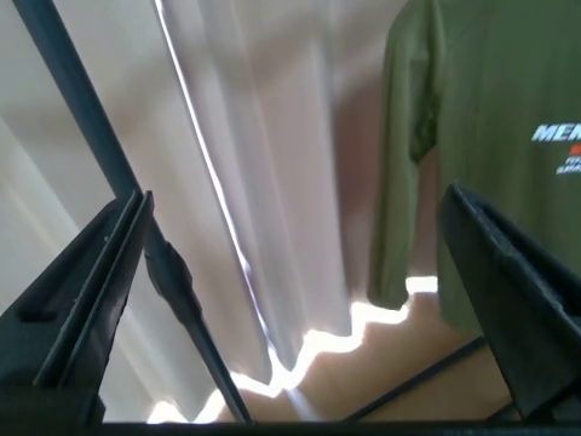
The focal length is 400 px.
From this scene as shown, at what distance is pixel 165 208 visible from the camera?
47.3 cm

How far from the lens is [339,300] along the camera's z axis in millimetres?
753

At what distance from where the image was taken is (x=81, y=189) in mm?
431

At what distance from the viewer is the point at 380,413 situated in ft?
3.022

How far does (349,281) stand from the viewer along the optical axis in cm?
73.6

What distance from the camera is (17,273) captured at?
1.434 ft

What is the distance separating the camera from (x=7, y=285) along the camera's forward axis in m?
0.442
